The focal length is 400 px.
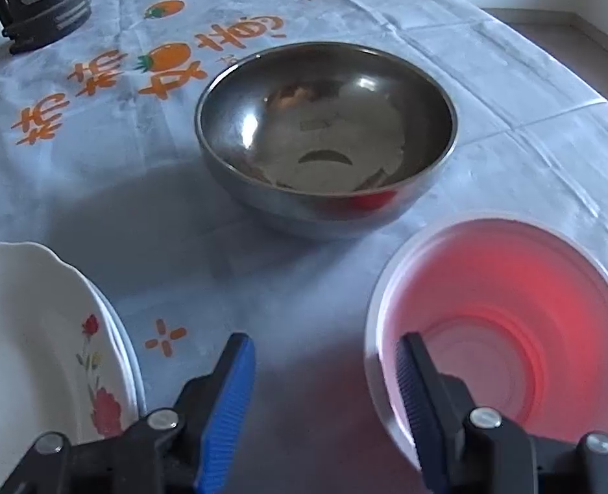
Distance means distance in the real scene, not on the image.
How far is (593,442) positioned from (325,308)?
0.450ft

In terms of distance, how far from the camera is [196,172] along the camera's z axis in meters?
0.24

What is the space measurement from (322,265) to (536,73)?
31.1 centimetres

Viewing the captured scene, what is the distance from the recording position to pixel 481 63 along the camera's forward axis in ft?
1.05

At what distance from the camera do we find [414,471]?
143 millimetres

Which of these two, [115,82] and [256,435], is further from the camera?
[115,82]

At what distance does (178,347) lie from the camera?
177 millimetres

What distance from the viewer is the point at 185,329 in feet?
0.60

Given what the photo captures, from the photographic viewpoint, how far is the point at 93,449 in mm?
72

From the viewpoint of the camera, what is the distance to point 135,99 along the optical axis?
291mm

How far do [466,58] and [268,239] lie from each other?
27.3 centimetres

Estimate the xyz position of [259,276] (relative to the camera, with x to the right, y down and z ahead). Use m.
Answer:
(-0.022, 0.015, 0.198)

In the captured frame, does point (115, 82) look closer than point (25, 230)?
No

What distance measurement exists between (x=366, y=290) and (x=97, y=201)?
0.574ft

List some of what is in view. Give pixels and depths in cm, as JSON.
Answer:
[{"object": "steel bowl", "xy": [326, 138], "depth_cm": 21.1}, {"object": "red plastic bowl", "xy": [505, 351], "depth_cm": 17.0}]

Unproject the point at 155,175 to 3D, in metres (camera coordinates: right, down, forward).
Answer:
(-0.096, -0.045, 0.240)

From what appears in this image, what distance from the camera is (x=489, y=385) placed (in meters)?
0.16

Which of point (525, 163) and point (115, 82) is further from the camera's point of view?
point (115, 82)
